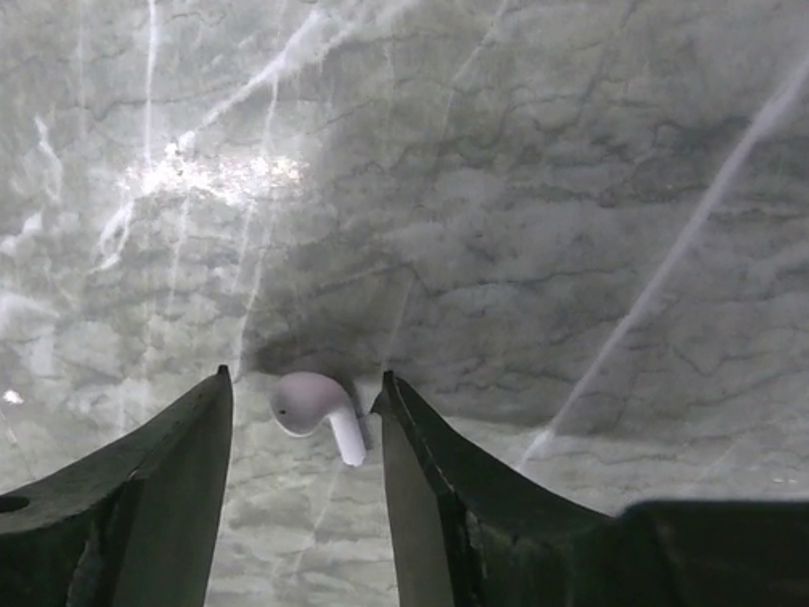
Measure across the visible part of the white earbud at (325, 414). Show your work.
Actual span: about 2.3 cm
Endpoints: (275, 388), (359, 432)
Span in the image = sqrt((359 - 275)^2 + (432 - 388)^2) = 95 px
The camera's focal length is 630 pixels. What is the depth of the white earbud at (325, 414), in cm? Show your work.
Distance from the camera = focal length * actual span / span in the image = 630 * 2.3 / 95 = 15.3 cm
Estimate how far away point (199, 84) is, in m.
0.122
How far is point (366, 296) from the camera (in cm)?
13.8
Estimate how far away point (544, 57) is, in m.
0.104
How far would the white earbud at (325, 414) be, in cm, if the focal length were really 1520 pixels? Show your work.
Distance from the camera = focal length * actual span / span in the image = 1520 * 2.3 / 95 = 36.8 cm
